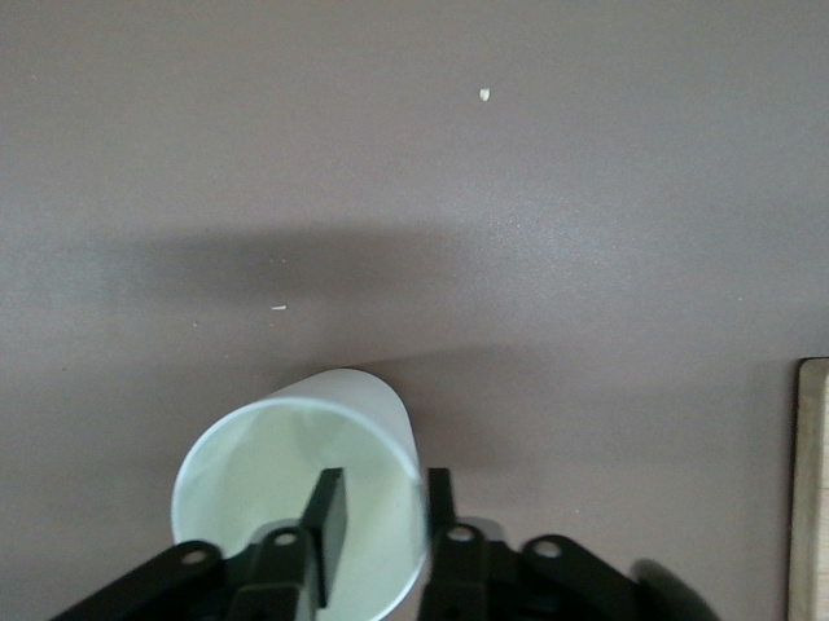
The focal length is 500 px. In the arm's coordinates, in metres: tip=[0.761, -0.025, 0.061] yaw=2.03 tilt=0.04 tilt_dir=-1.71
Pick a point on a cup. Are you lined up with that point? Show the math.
Cup: at (249, 475)
Where the gripper would land: (397, 433)
Error right in the image ≈ -0.048 m
Error up in the image ≈ 0.002 m
Image right, in the arm's axes = (cos(yaw), sin(yaw)) = (cos(2.03), sin(2.03)) = (-0.443, 0.896)
Image up, in the arm's axes = (-sin(yaw), cos(yaw)) = (-0.896, -0.443)
Move = error right × image right + error up × image up = -0.048 × (-0.443, 0.896) + 0.002 × (-0.896, -0.443) = (0.019, -0.044) m
Goal = tip + move = (0.761, -0.025) + (0.019, -0.044) = (0.780, -0.069) m
Distance to move = √(0.019² + (-0.044)²) = 0.048 m
Lined up (within 0.02 m)? 0.048 ≥ 0.02, so no
